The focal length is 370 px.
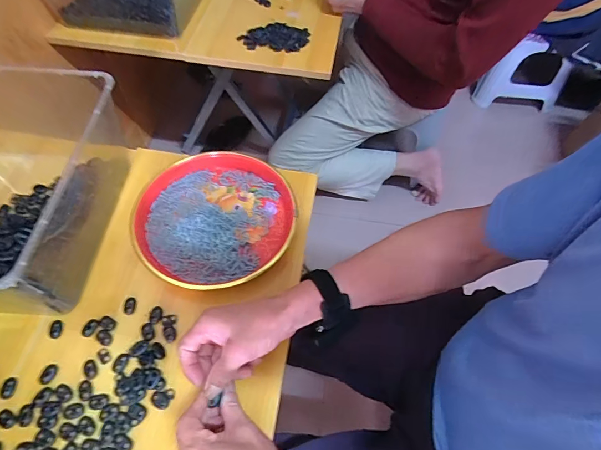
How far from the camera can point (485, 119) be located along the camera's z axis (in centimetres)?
120.3

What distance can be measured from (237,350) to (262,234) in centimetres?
18.4

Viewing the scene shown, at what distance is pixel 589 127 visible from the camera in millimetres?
926

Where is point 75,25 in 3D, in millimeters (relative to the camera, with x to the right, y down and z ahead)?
(-440, -391, 723)

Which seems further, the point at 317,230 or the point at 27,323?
the point at 317,230

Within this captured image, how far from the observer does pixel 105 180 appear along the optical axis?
0.55 metres

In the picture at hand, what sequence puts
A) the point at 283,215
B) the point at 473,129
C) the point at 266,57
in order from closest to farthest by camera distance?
the point at 283,215, the point at 266,57, the point at 473,129

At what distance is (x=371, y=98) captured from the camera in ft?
2.75

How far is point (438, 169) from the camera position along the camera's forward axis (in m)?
0.98

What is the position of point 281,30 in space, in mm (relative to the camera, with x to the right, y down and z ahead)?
(-37, -393, 745)

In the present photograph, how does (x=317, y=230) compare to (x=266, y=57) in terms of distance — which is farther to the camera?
(x=317, y=230)

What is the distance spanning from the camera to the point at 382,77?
824 mm

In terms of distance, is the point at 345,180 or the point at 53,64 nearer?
the point at 53,64

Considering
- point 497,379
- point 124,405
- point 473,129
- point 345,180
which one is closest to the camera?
point 497,379

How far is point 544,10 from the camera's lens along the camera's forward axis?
1.828 feet

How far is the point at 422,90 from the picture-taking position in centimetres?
81.2

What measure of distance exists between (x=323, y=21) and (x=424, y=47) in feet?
0.73

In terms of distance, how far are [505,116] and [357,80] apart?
0.62 metres

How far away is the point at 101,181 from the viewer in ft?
1.79

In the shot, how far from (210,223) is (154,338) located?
0.16m

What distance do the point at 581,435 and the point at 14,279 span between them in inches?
17.60

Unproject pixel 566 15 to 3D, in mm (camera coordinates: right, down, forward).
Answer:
(611, -481, 850)

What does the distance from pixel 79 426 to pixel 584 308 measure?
1.535 feet
